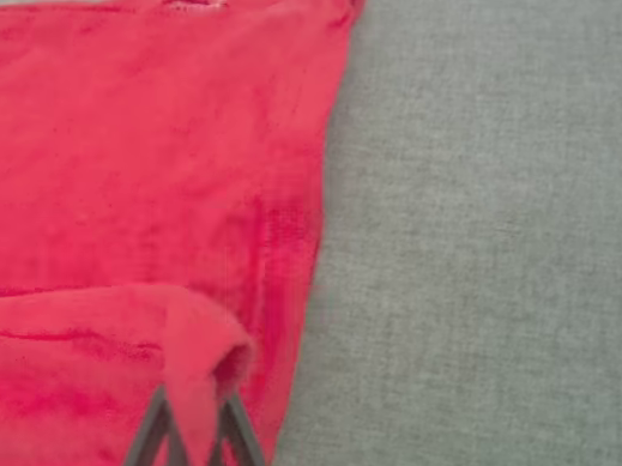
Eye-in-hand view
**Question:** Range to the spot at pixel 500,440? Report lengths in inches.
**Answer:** 6

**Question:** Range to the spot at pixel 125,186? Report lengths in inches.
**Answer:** 8

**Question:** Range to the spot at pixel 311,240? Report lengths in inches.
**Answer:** 7

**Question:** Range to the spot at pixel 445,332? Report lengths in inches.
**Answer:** 7

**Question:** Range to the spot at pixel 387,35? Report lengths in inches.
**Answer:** 9

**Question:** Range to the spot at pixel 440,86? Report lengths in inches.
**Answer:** 9

